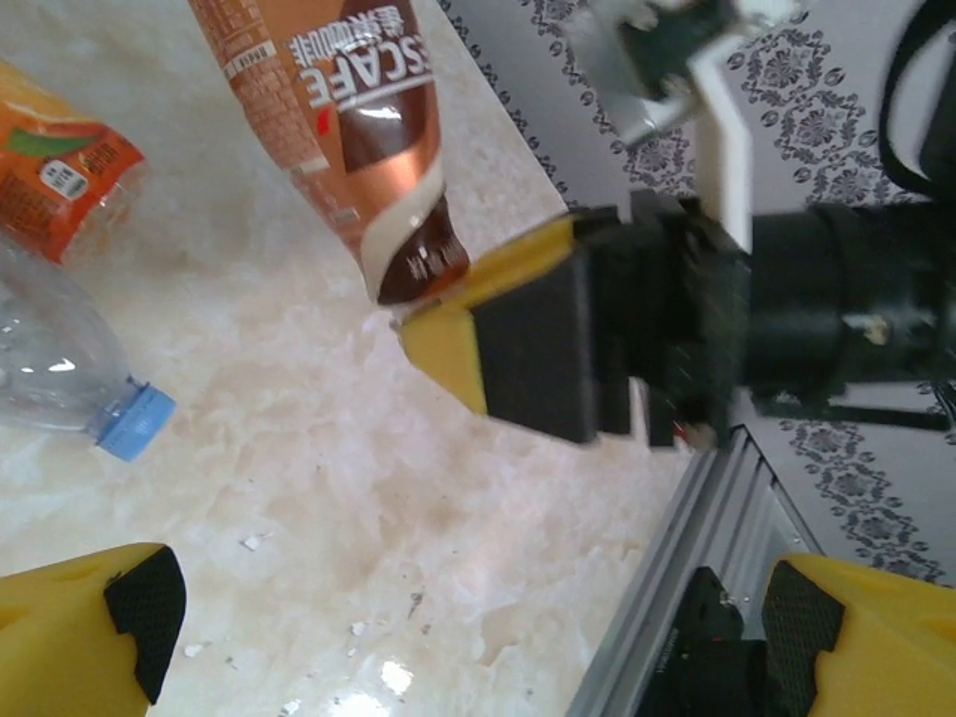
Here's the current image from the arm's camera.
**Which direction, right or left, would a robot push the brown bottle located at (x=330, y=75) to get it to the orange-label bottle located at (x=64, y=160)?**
left

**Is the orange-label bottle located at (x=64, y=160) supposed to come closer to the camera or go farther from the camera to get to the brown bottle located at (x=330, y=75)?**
closer

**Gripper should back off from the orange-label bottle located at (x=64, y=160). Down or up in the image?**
down

